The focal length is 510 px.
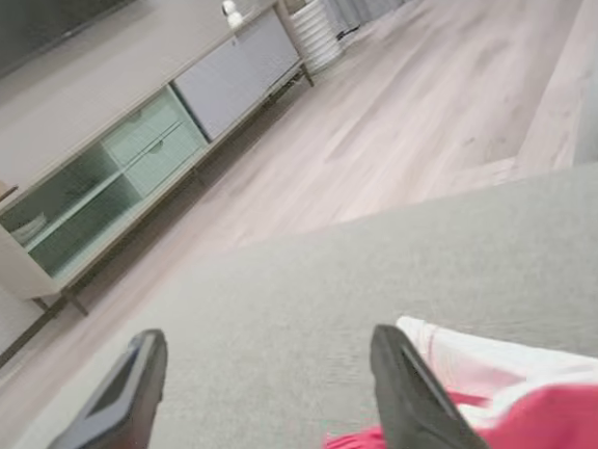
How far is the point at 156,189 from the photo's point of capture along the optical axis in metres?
2.20

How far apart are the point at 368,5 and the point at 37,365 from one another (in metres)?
3.24

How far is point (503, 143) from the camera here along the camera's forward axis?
49.52 inches

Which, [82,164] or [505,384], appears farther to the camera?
[82,164]

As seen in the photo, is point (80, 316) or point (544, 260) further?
point (80, 316)

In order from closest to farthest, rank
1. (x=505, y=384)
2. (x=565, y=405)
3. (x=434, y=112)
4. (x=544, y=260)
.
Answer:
(x=565, y=405) → (x=505, y=384) → (x=544, y=260) → (x=434, y=112)

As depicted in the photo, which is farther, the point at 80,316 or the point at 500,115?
the point at 80,316

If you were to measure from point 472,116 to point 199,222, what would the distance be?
1090 mm

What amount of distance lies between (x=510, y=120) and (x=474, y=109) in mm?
198

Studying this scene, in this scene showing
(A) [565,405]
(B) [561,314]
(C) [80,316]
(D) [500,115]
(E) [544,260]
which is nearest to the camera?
(A) [565,405]

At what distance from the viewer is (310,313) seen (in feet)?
1.08

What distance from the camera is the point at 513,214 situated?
312 mm

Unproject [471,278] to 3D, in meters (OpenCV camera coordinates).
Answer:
(0.090, 0.028, 0.273)

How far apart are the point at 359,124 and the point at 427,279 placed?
1.76 meters

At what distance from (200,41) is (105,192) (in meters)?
1.24

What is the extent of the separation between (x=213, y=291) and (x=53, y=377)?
1366 millimetres

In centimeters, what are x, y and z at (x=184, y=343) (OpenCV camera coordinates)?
(-9.2, 9.5, 39.5)

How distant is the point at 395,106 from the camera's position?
6.384 ft

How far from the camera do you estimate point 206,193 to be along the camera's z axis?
2.42 metres

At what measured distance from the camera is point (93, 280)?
2.23 metres

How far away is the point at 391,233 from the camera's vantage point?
37.9 cm

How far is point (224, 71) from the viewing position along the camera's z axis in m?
2.58

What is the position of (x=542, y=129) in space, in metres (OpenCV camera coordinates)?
(0.537, -0.205, 1.213)
